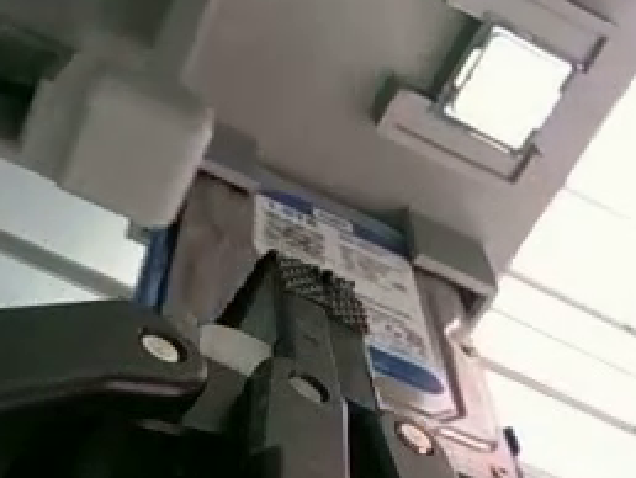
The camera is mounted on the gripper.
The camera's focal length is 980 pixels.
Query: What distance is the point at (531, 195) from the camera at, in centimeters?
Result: 37.5 cm.
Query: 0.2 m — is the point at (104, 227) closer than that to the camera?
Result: No.
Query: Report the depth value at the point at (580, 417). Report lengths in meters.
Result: 0.427 m.
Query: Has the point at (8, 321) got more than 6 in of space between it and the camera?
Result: No.
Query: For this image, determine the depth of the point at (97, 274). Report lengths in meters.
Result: 0.389 m.
